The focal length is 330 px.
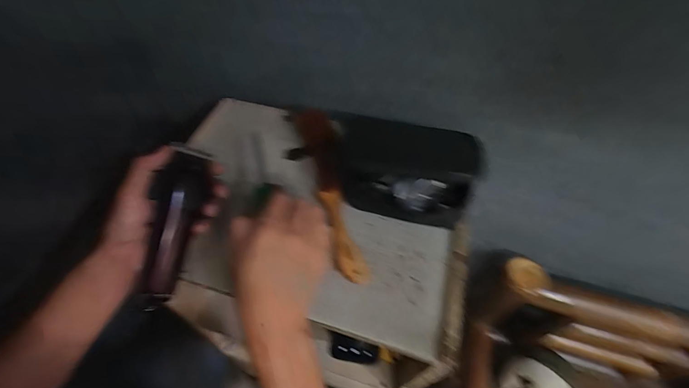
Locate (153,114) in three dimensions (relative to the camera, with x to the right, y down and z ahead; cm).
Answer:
(-35.8, -14.8, 60.4)

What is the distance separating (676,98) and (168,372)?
36.51 inches

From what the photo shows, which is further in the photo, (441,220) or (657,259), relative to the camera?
(657,259)

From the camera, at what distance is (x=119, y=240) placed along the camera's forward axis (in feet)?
1.074

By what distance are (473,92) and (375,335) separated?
0.359 metres

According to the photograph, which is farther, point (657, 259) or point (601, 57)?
point (657, 259)

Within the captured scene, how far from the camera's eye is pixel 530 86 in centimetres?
45.4

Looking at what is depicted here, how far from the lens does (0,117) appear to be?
541mm

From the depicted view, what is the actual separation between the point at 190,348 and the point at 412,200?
56.7 cm

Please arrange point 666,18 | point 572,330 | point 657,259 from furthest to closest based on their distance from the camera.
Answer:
point 572,330 > point 657,259 > point 666,18

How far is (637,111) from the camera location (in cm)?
44.8

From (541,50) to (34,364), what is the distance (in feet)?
2.194

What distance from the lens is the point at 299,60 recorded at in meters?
0.525

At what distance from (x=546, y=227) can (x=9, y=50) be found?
3.044ft

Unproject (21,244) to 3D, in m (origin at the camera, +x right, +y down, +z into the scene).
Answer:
(-0.577, 0.091, 0.565)

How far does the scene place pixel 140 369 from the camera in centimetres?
62.7

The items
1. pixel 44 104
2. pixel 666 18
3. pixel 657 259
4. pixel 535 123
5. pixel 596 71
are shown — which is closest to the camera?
pixel 666 18

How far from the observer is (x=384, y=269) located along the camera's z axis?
379 mm

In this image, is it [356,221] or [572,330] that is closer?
[356,221]

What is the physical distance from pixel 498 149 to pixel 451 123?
0.085 meters

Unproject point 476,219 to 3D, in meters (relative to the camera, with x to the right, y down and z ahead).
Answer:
(0.256, 0.049, 0.648)

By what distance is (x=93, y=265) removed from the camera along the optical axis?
0.327 m

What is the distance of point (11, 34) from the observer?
45.7 cm
